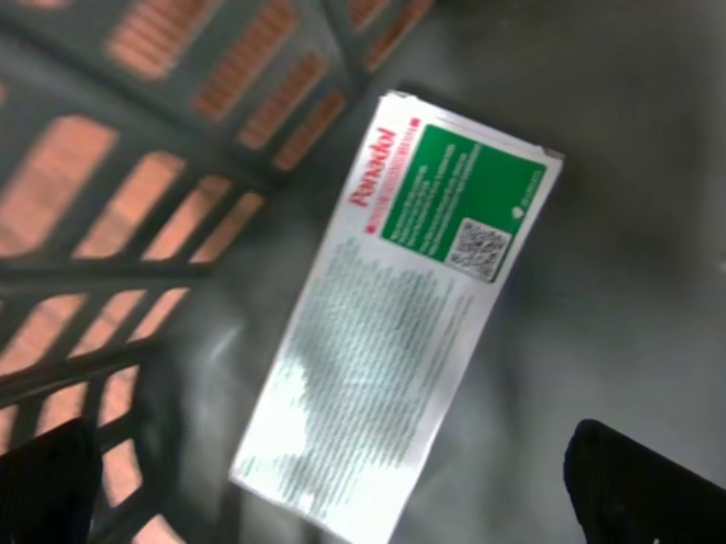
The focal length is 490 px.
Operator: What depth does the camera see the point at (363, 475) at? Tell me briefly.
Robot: Roughly 16.3 cm from the viewpoint.
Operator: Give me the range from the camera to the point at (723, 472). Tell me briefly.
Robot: It's 15.5 cm away.
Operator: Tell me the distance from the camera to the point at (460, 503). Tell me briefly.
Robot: It's roughly 16.3 cm from the lens.
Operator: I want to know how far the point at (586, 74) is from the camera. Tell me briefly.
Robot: It's about 15.2 cm away.
